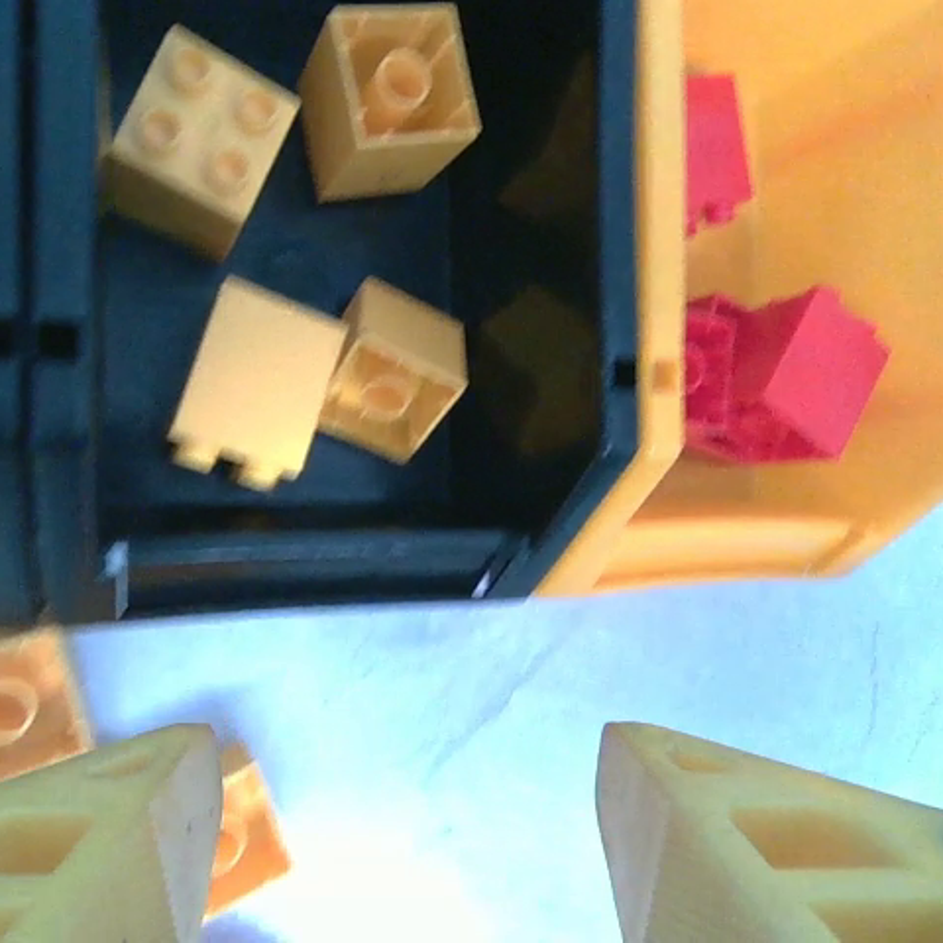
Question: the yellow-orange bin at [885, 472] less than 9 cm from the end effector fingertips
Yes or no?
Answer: No

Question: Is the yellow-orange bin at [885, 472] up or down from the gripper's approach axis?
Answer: Down

